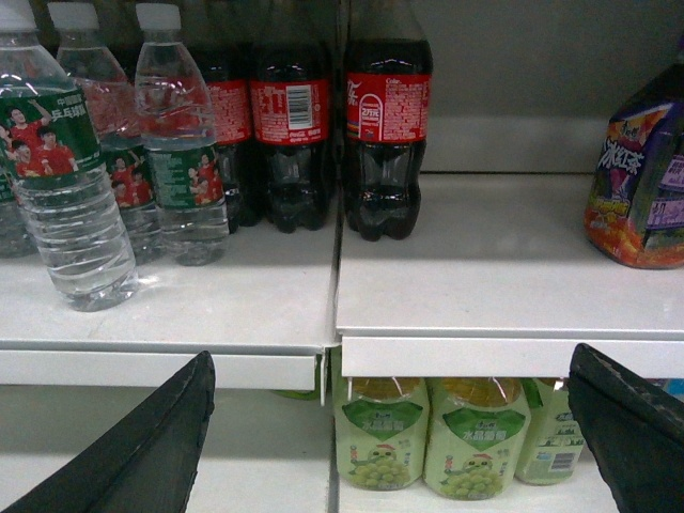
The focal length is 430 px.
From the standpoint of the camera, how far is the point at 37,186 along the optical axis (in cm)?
28.8

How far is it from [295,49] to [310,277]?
0.691 ft

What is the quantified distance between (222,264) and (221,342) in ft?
0.38

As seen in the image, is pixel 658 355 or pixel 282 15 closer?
pixel 658 355

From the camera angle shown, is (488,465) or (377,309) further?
(488,465)

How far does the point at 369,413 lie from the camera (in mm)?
417

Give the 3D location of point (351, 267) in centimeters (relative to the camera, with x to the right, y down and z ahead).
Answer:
(0.0, 0.1, 39.9)

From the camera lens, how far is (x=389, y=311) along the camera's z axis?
0.34 metres

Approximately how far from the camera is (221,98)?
39.9 cm

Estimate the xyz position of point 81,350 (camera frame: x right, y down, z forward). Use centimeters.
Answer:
(-20.6, 6.4, 32.5)

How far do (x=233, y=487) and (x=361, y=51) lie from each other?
48.0 centimetres

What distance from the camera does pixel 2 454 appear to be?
0.52 metres

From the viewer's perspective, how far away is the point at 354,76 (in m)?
0.38

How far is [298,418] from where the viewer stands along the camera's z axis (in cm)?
56.9

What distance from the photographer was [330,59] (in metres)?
0.42

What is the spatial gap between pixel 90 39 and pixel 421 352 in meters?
0.36

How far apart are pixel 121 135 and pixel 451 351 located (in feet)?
1.06

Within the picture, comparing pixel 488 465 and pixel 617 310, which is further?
pixel 488 465

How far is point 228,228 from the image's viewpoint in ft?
1.53

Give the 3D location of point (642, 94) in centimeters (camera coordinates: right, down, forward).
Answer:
(25.1, -14.9, 36.5)
